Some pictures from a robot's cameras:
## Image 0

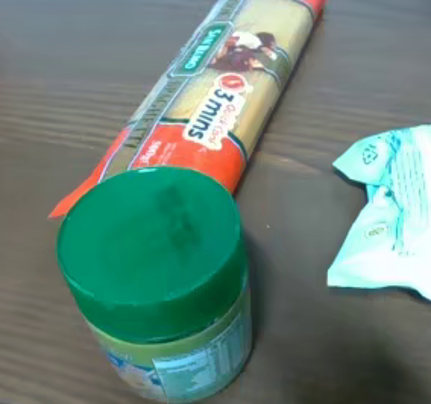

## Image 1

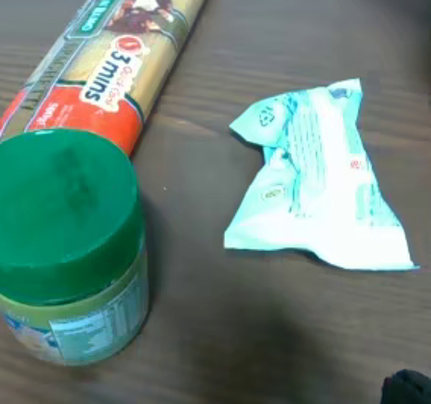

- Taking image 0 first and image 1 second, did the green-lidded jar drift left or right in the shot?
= left
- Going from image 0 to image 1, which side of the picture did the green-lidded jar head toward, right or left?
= left
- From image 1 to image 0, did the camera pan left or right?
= left
